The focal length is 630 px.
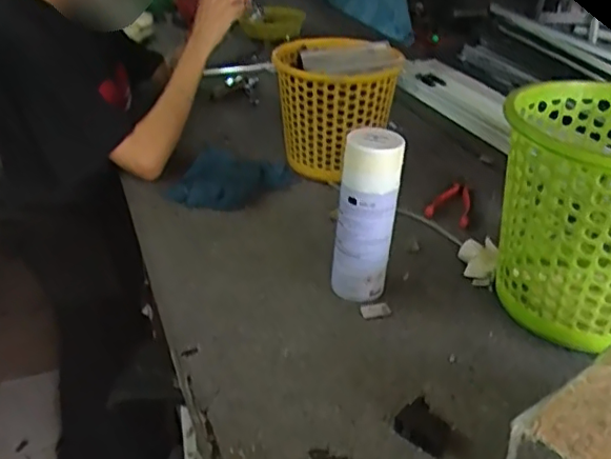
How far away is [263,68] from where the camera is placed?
1.597 metres

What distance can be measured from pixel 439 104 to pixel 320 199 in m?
0.559

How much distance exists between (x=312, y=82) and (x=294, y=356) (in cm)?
44.2

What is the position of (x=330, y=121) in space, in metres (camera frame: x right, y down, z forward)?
(0.039, -0.169, 0.994)

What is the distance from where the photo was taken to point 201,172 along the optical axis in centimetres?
100.3

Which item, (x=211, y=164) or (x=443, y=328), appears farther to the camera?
(x=211, y=164)

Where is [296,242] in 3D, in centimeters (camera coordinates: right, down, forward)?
(-1.4, 1.9, 89.9)

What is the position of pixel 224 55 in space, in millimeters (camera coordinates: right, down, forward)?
(-226, -485, 1761)

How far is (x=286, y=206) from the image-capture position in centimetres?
98.9

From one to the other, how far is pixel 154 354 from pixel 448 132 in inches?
29.01

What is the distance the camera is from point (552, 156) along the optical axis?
2.052 ft

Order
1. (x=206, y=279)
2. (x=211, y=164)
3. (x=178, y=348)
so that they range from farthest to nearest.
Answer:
(x=211, y=164) → (x=206, y=279) → (x=178, y=348)

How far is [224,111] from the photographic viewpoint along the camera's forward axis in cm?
130.5

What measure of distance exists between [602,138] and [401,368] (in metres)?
0.396

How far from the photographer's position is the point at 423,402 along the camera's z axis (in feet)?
2.082

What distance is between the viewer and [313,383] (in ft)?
2.231

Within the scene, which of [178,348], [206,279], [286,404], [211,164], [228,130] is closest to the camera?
[286,404]

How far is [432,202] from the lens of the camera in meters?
1.011

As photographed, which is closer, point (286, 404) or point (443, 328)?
point (286, 404)

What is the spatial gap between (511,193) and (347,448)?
12.99 inches

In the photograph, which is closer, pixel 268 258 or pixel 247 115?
pixel 268 258

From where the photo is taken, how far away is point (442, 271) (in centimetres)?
86.3

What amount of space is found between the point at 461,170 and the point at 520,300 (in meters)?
0.436
